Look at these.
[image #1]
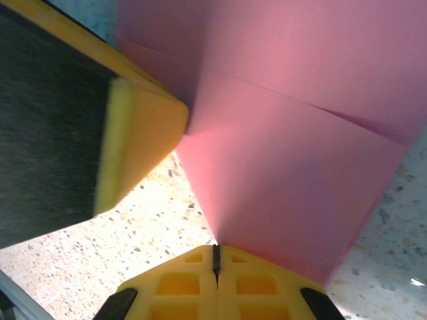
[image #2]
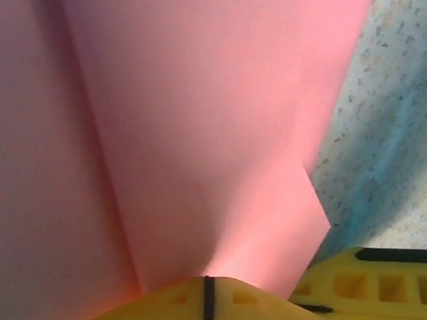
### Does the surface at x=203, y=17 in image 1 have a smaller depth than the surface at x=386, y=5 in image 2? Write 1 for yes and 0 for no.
1

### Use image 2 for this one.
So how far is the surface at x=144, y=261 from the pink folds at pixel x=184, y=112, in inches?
~1.3 inches.

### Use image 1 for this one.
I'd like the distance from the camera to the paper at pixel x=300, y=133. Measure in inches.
~2.9 inches.

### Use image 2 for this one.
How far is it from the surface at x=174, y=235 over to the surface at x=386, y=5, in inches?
~3.0 inches.

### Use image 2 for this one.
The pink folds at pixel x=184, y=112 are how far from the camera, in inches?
~2.7 inches.

